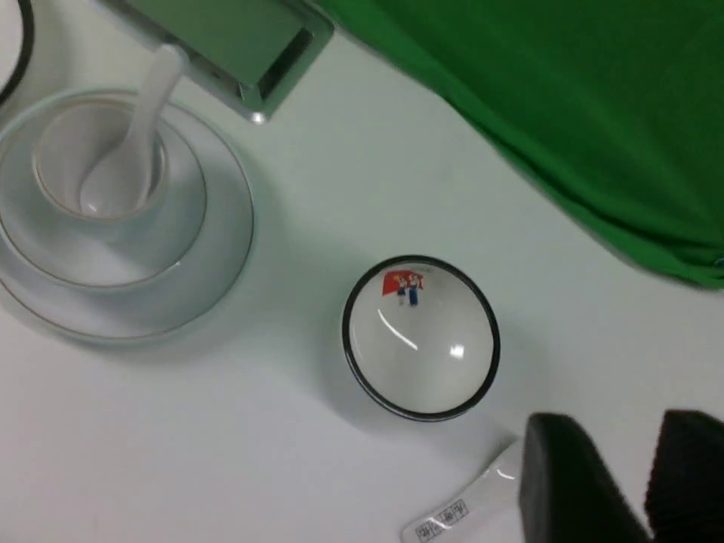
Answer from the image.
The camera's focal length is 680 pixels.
Please report the distance between the lens and the plate at (216, 257). Answer in metres.
0.482
distance from camera to point (637, 144)? Answer in metres.
0.522
Checking: how far is point (69, 143) from my camera right now? Answer in metres.
0.459
From this vantage point, how far off is point (38, 96)? Answer in metres.
0.495
Would you say point (434, 209) lies more than 1 m from where the camera is? True or false?
False.
Tell me the distance from the viewpoint to point (660, 202). Answer in metres.
0.552
